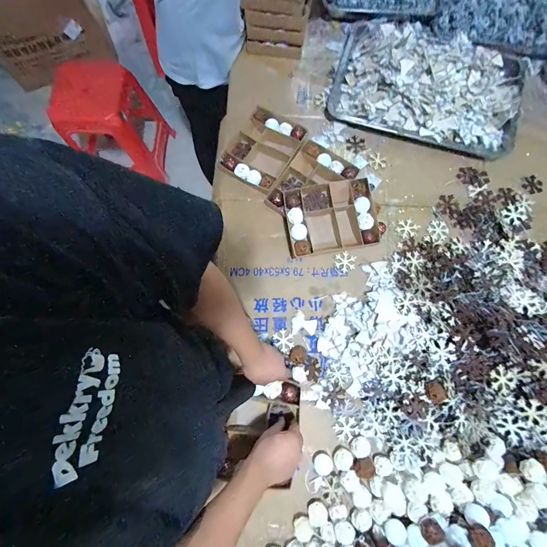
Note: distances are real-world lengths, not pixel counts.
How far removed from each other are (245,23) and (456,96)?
58.6 cm

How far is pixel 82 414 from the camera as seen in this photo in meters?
0.186

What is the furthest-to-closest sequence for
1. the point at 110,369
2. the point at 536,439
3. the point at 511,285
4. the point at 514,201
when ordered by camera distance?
1. the point at 514,201
2. the point at 511,285
3. the point at 536,439
4. the point at 110,369

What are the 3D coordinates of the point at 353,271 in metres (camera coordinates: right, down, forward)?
(0.200, -0.004, 0.757)

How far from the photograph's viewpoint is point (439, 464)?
0.625 m

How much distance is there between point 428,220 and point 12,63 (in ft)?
7.729

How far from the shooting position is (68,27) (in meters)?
1.616

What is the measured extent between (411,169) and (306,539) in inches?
34.94

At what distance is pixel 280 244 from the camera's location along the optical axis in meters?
0.780

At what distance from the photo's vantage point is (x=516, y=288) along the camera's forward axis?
0.687 m

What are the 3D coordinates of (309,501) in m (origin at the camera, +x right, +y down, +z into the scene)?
(0.076, 0.482, 0.638)

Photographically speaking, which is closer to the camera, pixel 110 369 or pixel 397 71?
pixel 110 369

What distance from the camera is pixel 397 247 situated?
76.7cm

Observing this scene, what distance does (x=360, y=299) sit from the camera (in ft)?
2.422

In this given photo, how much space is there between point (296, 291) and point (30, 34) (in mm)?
2103

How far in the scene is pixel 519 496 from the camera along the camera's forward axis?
595 mm

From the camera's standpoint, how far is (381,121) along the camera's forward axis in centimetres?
79.2

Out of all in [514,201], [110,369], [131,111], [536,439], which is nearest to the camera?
[110,369]

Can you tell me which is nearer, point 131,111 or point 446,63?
point 446,63

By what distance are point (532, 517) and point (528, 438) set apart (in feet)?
0.449

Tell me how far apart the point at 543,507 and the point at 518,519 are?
0.060 m

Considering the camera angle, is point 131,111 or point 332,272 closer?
point 332,272

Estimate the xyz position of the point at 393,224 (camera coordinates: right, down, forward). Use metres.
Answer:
(0.309, -0.126, 0.778)
